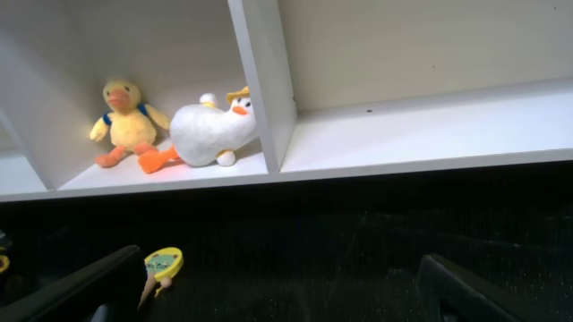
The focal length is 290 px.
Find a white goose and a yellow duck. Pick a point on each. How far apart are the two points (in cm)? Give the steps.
White goose: pixel (209, 131), depth ≈ 34.0 cm
Yellow duck: pixel (125, 121), depth ≈ 43.8 cm
Difference in the image plane ≈ 15.4 cm
Depth difference = 43.8 − 34.0 = 9.8 cm
Straight-line distance = √(difference in the image plane² + depth difference²) = √(15.4² + 9.8²) = 18.3 cm
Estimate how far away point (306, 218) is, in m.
0.380
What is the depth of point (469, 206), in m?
0.345
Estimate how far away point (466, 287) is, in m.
0.074
